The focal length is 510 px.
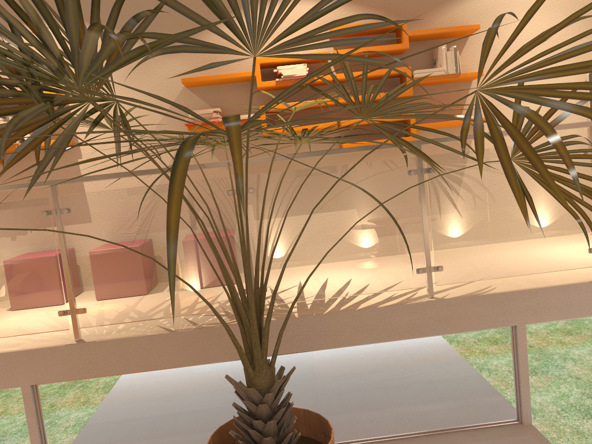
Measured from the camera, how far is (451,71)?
3.96 m

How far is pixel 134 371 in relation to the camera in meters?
2.83

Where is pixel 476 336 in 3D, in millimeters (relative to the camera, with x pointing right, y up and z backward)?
(1035, -656, -2946)

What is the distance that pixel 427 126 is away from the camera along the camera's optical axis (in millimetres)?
4018

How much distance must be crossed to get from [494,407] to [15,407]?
273cm

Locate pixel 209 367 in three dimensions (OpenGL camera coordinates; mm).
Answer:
(-487, -823, -2891)

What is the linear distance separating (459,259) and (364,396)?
0.95 meters

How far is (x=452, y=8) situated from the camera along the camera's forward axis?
4.15 metres

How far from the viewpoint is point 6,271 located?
278 cm

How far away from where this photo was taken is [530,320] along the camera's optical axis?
2.91m

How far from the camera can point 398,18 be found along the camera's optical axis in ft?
13.6

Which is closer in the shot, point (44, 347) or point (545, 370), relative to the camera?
point (44, 347)

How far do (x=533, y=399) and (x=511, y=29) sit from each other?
290 cm

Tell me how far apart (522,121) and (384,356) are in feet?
4.80

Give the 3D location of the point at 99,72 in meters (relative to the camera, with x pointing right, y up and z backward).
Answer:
(-0.52, 0.39, -1.35)

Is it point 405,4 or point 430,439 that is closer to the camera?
point 430,439

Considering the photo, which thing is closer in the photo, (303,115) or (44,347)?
(44,347)

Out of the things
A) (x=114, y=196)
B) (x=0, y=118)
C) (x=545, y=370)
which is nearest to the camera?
(x=114, y=196)

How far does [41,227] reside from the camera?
9.07 feet

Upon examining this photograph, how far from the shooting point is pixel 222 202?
2.80 m

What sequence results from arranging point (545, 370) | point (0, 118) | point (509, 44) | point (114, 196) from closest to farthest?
point (509, 44) → point (114, 196) → point (545, 370) → point (0, 118)

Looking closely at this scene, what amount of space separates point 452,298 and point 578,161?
3.41 ft

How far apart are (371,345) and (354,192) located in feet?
2.89
